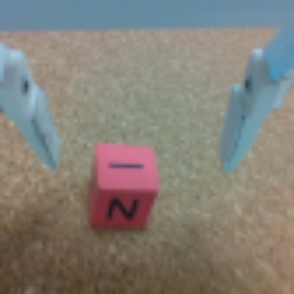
[request] Is the breadth of the block near column 124, row 183 smaller than 1.5 cm?
1. No 2. Yes
[reply] 1
[request] For this image, determine the depth of the block near column 124, row 183.
1. 39.2 cm 2. 76.9 cm 3. 19.9 cm 4. 150.9 cm
[reply] 3
